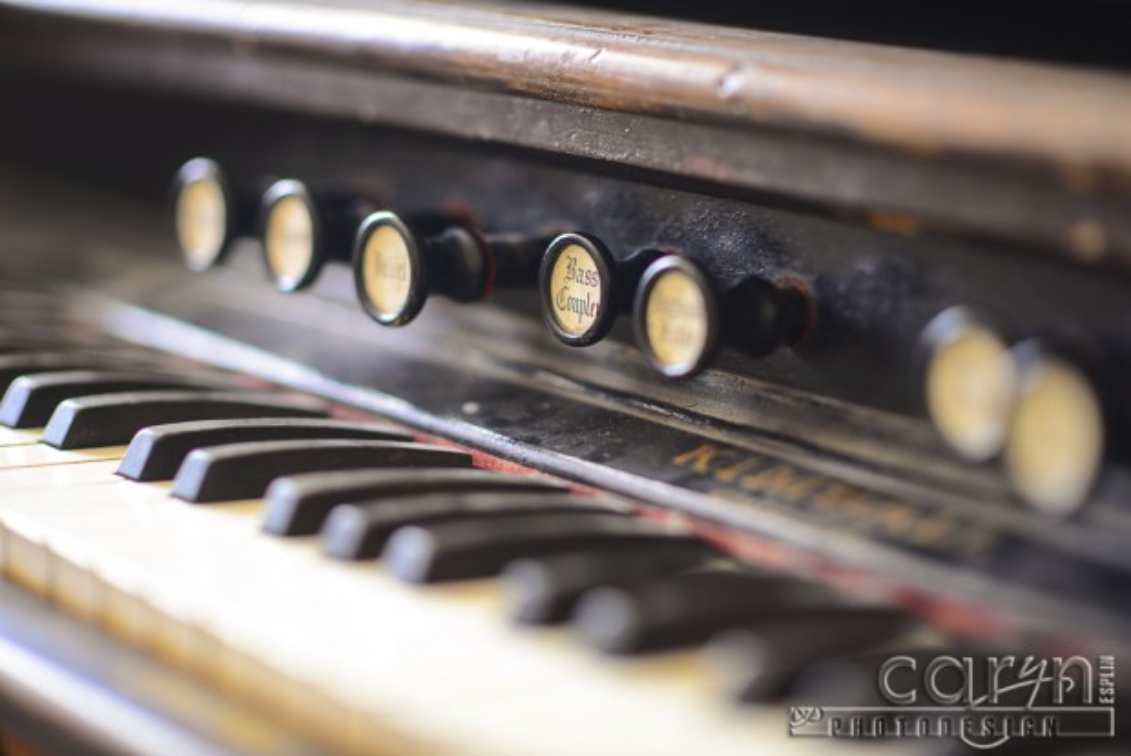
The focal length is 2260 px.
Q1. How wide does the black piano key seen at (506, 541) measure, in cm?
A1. 1.0 cm

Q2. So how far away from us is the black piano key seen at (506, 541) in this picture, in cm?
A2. 51.3 cm

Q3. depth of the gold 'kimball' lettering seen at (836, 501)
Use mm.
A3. 525 mm

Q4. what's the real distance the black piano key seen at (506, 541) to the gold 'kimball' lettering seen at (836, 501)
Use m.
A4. 0.078 m

